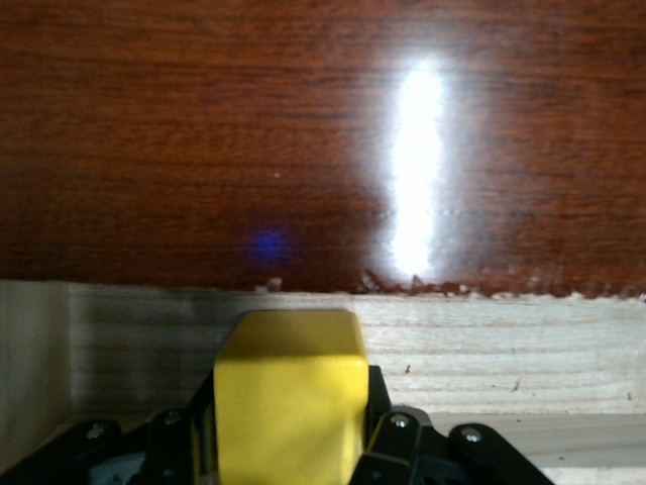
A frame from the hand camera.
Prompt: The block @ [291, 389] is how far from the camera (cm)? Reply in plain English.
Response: Roughly 12.4cm.

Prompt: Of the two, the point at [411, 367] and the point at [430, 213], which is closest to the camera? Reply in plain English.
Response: The point at [430, 213], by the look of it.

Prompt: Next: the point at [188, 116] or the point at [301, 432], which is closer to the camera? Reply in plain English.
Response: The nearer one is the point at [188, 116].

